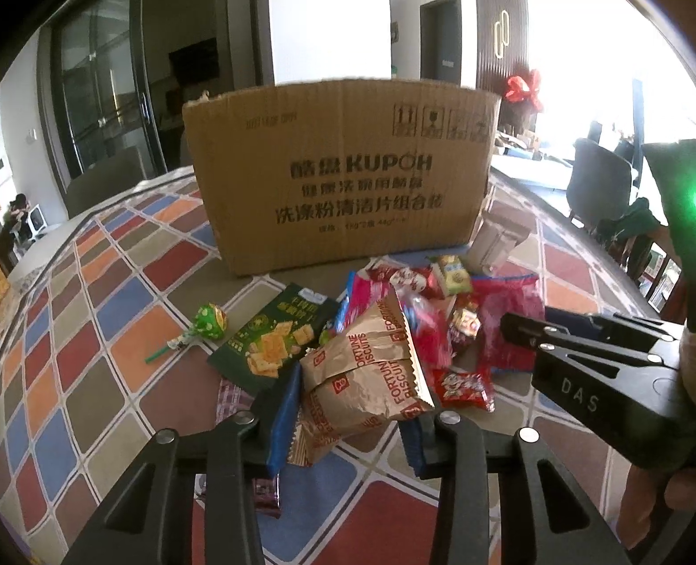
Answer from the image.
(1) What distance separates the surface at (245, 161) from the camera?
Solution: 15.6 cm
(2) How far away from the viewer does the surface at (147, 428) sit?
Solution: 12.1 cm
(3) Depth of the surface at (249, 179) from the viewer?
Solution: 16.6 cm
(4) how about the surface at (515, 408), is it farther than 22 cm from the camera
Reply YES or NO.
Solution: NO
